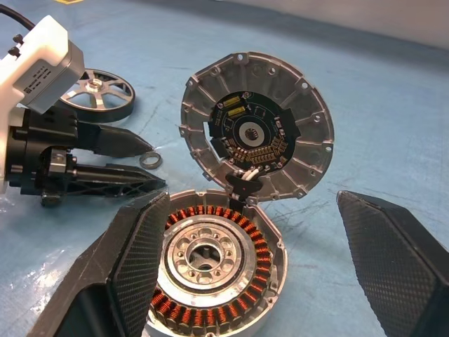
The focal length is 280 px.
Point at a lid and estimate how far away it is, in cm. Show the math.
Pixel: (265, 119)
Endpoints: (221, 60), (294, 196)
Size in pixels = √((294 − 221)² + (196 − 60)²) = 154 px
Real size ≈ 9.0 cm
Depth = focal length × real size ÷ size in pixels = 280 × 9.0 ÷ 154 = 16.4 cm
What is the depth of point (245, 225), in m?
0.186
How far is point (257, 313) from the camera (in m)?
0.144
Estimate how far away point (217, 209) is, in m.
0.192
